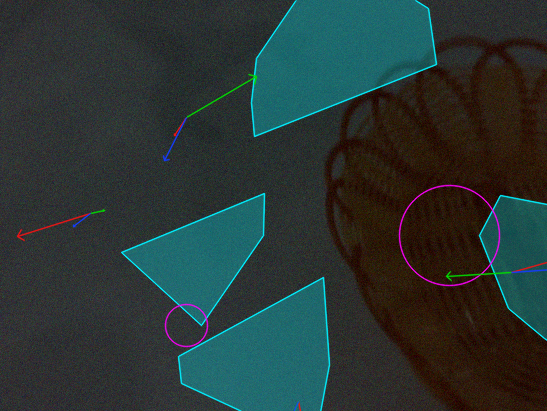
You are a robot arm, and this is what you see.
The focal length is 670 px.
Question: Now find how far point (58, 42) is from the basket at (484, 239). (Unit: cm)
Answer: The actual distance between the basket at (484, 239) and point (58, 42) is close to 37.2 centimeters.

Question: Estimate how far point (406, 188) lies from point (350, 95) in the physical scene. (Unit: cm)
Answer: The real-world distance between point (350, 95) and point (406, 188) is approximately 9.6 centimeters.

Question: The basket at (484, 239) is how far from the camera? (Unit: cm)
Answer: The distance from the camera to the basket at (484, 239) is 30.0 centimeters.

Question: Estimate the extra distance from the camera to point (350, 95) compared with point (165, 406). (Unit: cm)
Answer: The offset in depth of point (350, 95) relative to point (165, 406) is 10.2 centimeters.

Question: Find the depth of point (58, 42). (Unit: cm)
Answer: The camera's distance to point (58, 42) comes out to 52.4 centimeters.

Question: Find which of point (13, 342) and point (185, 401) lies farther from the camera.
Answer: Between point (13, 342) and point (185, 401), the greater distance from the camera belongs to point (13, 342).

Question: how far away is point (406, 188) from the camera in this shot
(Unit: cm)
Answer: Point (406, 188) is at a depth of 32.5 centimeters.

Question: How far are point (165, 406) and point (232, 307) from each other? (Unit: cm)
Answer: Going straight from point (165, 406) to point (232, 307) covers 5.4 centimeters.

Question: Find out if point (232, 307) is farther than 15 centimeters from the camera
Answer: Yes.

